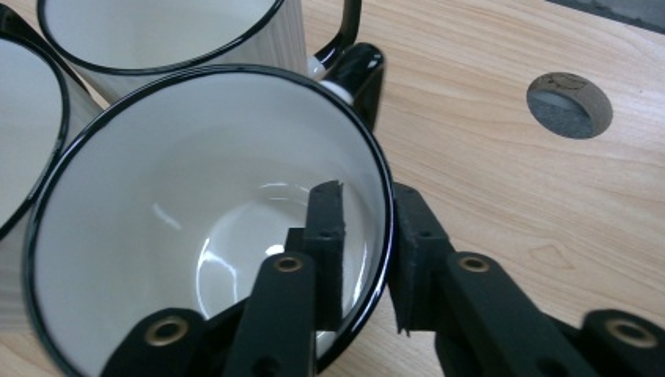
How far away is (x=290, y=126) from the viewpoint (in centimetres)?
9.7

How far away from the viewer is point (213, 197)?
131 millimetres

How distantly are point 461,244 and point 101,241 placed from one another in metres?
0.152

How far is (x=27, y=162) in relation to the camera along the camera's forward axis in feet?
0.460

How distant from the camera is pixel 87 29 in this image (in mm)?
125

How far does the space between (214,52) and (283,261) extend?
0.067 m

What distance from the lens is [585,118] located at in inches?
8.06

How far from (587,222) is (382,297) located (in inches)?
4.50

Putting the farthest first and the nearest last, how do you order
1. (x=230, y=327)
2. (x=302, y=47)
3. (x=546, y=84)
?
(x=546, y=84) → (x=302, y=47) → (x=230, y=327)

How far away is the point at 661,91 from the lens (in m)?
0.208

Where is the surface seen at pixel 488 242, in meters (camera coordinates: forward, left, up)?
(0.173, -0.079, -0.028)

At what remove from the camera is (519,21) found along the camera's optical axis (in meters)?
0.234

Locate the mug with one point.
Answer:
(195, 228)

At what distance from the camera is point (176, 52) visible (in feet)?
0.542

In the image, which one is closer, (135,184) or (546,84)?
(135,184)

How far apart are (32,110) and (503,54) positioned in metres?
0.251

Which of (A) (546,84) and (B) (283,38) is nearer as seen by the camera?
(B) (283,38)

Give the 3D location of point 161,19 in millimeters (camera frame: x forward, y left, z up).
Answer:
(154, 78, 77)
